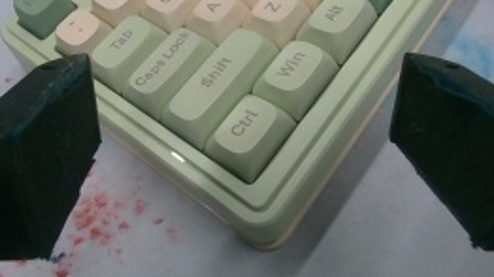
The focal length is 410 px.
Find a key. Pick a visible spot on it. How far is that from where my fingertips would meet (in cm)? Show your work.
Where the fingertips would meet: at (243, 88), depth: about 10.8 cm
Key: at (247, 138), depth: about 11.3 cm
Forward = object depth - fingertip depth = 11.3 - 10.8 = 0.5 cm
Right of the fingertips: about 0.2 cm
Down from the fingertips: about 1.4 cm
Distance = sqrt(forward^2 + right^2 + down^2) = sqrt(0.5^2 + 0.2^2 + 1.4^2) = 1.5 cm
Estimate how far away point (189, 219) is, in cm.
13.6
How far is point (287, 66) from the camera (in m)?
0.12
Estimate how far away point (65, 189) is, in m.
0.09
